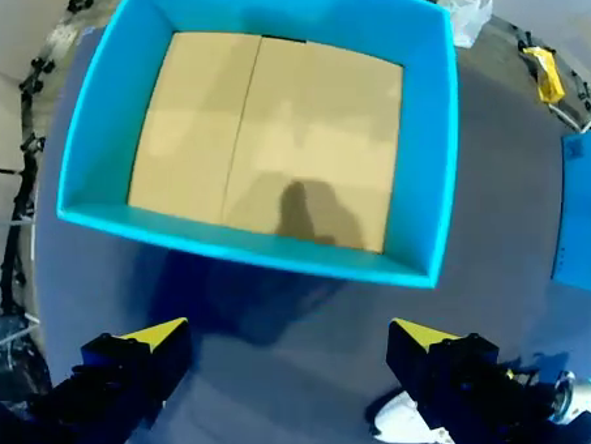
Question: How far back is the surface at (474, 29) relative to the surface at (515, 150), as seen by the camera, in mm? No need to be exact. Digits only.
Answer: 639

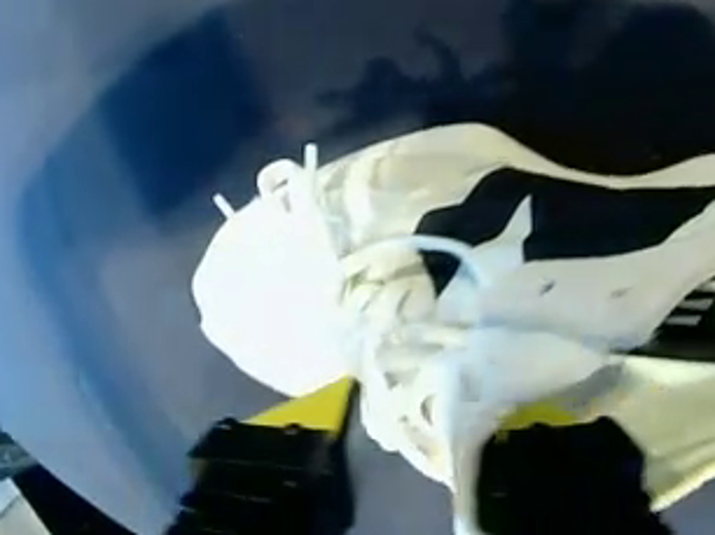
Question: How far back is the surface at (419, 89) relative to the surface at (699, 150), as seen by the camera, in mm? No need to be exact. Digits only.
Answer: 40

